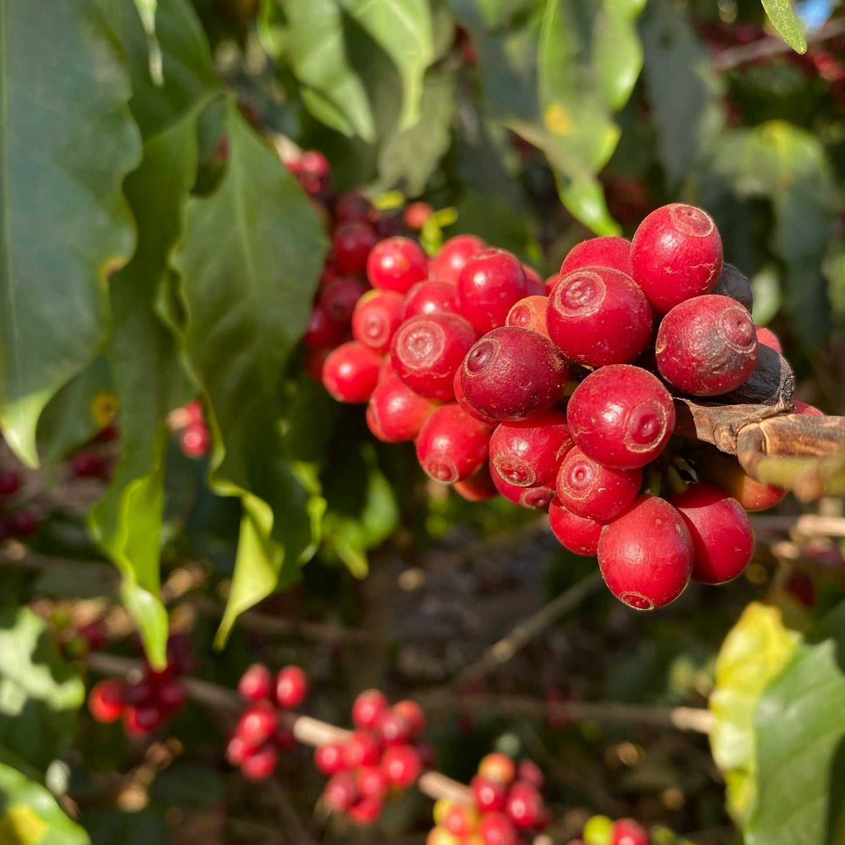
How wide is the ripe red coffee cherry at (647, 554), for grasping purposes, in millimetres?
~12 mm

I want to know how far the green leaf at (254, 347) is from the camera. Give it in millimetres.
~204 mm

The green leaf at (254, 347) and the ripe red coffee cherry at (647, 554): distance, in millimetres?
~97 mm

